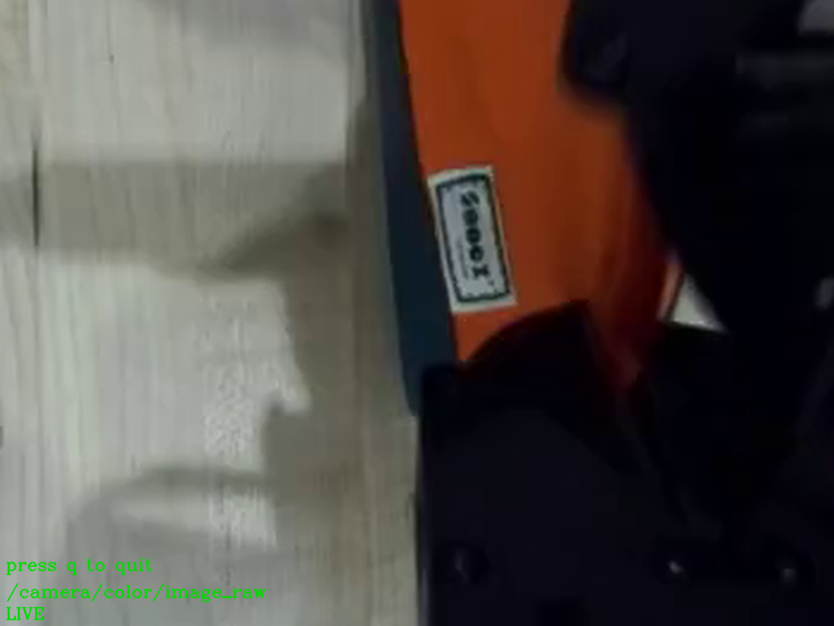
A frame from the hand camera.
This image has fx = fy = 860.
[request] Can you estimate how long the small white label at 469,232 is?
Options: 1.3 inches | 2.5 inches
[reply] 1.3 inches
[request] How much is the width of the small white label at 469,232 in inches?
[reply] 0.6 inches
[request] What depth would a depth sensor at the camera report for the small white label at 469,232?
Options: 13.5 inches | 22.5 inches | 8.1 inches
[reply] 8.1 inches
